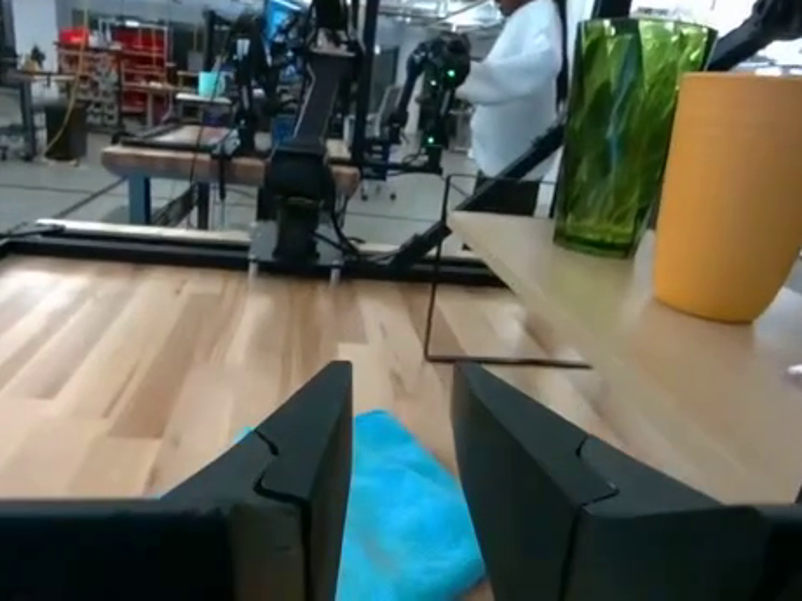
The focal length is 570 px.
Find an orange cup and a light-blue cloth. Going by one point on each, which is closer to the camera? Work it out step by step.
Orange cup: pixel (768, 129), depth ≈ 26.0 cm
Light-blue cloth: pixel (412, 560), depth ≈ 29.7 cm
Compare the depths: 26.0 < 29.7
Answer: orange cup
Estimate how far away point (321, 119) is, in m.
0.735
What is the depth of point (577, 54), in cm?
39.9
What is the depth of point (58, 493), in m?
0.337
